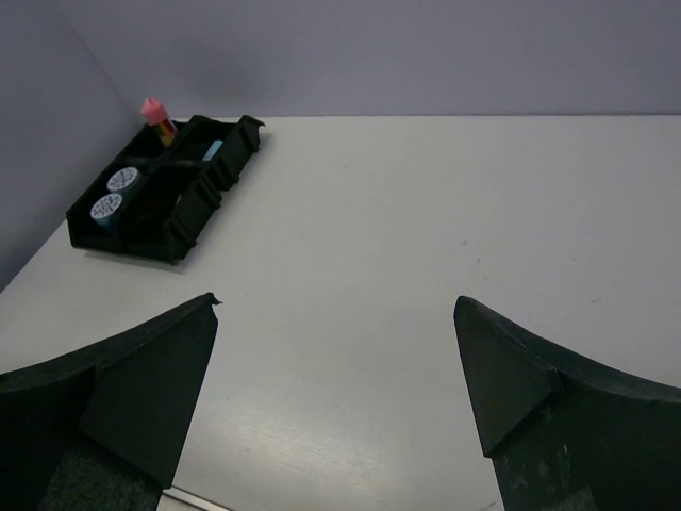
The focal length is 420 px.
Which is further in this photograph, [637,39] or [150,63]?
[150,63]

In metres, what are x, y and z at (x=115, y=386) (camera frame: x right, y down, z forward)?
(-0.050, 0.028, 0.087)

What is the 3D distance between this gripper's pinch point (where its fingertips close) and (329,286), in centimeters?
45.6

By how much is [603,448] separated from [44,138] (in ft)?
3.50

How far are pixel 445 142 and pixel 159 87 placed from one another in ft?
2.21

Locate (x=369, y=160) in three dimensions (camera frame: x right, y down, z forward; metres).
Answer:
(0.036, -0.166, 0.753)

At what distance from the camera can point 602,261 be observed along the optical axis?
52.9cm

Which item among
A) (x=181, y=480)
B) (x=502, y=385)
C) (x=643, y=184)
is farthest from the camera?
(x=643, y=184)

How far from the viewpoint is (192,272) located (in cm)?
68.5

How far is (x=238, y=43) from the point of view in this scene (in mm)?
794

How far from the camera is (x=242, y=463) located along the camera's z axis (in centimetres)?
48.0

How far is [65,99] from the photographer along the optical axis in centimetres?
88.3

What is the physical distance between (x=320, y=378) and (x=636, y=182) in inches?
20.48

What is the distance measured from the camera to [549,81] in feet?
2.21

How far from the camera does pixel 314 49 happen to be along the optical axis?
0.76 m

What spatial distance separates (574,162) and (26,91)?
1.01 m

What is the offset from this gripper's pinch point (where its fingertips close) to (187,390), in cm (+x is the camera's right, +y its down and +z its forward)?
(-4.3, 2.2, -2.4)

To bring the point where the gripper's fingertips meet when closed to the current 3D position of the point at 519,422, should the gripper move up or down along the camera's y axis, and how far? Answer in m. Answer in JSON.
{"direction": "down", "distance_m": 0.019}

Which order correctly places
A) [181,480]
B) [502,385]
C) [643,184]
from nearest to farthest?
[502,385] → [181,480] → [643,184]

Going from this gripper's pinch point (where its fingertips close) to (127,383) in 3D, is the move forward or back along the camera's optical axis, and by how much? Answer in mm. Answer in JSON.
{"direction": "back", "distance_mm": 58}

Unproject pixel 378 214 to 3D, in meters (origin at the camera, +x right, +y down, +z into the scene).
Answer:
(0.045, -0.060, 0.667)

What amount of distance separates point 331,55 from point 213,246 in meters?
0.40

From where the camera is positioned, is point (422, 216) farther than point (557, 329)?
Yes

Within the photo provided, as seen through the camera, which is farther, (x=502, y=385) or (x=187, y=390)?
(x=187, y=390)

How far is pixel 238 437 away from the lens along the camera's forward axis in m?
0.50

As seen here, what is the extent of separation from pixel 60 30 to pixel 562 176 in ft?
3.33

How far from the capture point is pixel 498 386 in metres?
0.10
